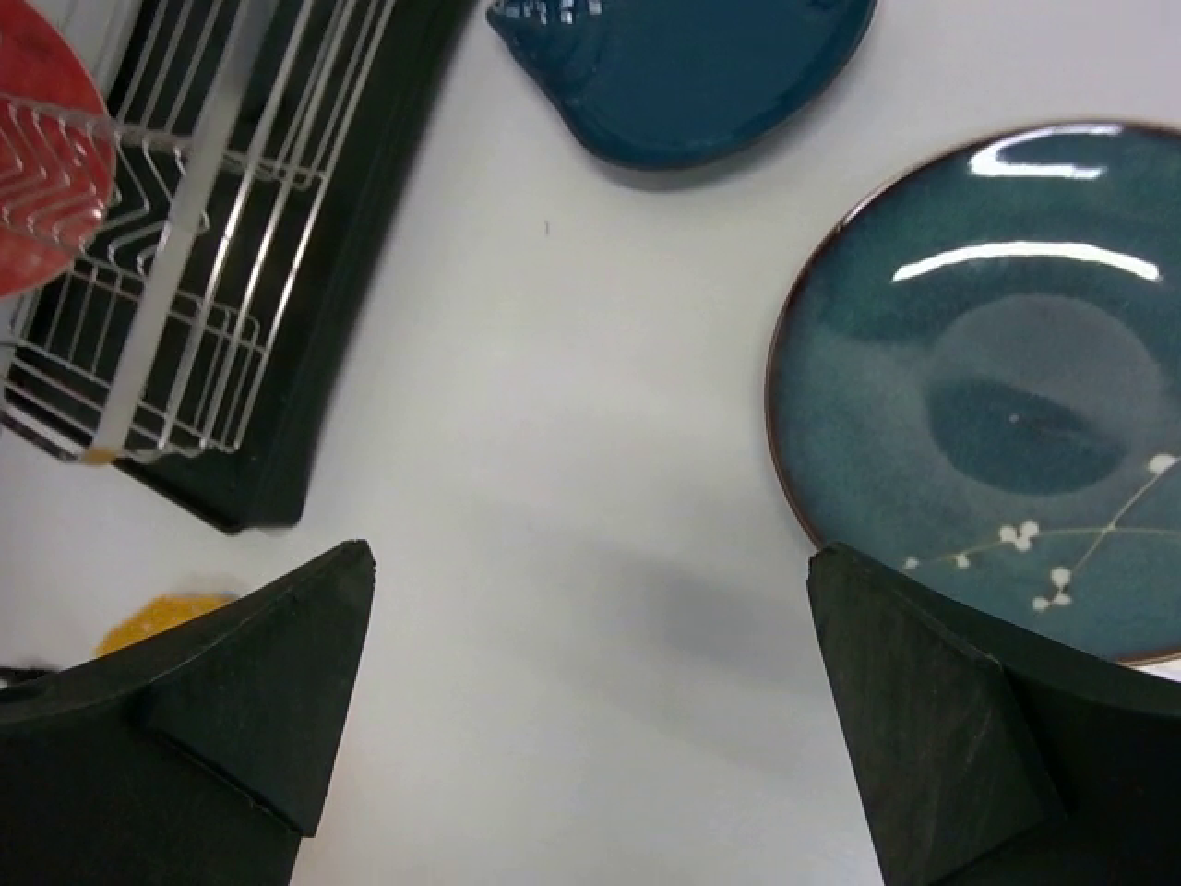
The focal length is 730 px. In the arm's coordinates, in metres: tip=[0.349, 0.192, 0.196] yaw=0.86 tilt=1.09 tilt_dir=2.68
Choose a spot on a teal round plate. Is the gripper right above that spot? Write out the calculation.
Teal round plate: pixel (973, 373)
Spot straight below the gripper: (788, 570)
Gap right in the image ≈ 0.083 m
Gap up in the image ≈ 0.080 m
Image right, in the arm's axes = (cos(yaw), sin(yaw)) = (cos(0.86), sin(0.86)) = (0.652, 0.758)
Image up, in the arm's axes = (-sin(yaw), cos(yaw)) = (-0.758, 0.652)
Move = gap right · image right + gap up · image up = 0.083 · (0.652, 0.758) + 0.080 · (-0.758, 0.652) = (-0.007, 0.115) m
New position = tip + move = (0.349, 0.192) + (-0.007, 0.115) = (0.342, 0.307) m
Length of the move = √((-0.007)² + 0.115²) = 0.115 m
Lined up (within 0.02 m)? 0.115 ≥ 0.02, so no
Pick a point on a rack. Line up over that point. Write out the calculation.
Rack: pixel (137, 359)
Spot straight below the gripper: (788, 570)
Gap right in the image ≈ -0.270 m
Gap up in the image ≈ 0.101 m
Image right, in the arm's axes = (cos(yaw), sin(yaw)) = (cos(0.86), sin(0.86)) = (0.652, 0.758)
Image up, in the arm's axes = (-sin(yaw), cos(yaw)) = (-0.758, 0.652)
Move = gap right · image right + gap up · image up = -0.270 · (0.652, 0.758) + 0.101 · (-0.758, 0.652) = (-0.253, -0.139) m
New position = tip + move = (0.349, 0.192) + (-0.253, -0.139) = (0.096, 0.053) m
Length of the move = √((-0.253)² + (-0.139)²) = 0.289 m
Already lined up (within 0.02 m)? 0.289 ≥ 0.02, so no
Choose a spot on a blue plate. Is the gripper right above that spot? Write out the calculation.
Blue plate: pixel (661, 83)
Spot straight below the gripper: (788, 570)
Gap right in the image ≈ -0.046 m
Gap up in the image ≈ 0.248 m
Image right, in the arm's axes = (cos(yaw), sin(yaw)) = (cos(0.86), sin(0.86)) = (0.652, 0.758)
Image up, in the arm's axes = (-sin(yaw), cos(yaw)) = (-0.758, 0.652)
Move = gap right · image right + gap up · image up = -0.046 · (0.652, 0.758) + 0.248 · (-0.758, 0.652) = (-0.218, 0.127) m
New position = tip + move = (0.349, 0.192) + (-0.218, 0.127) = (0.131, 0.319) m
Length of the move = √((-0.218)² + 0.127²) = 0.252 m
Lined up (within 0.02 m)? 0.252 ≥ 0.02, so no
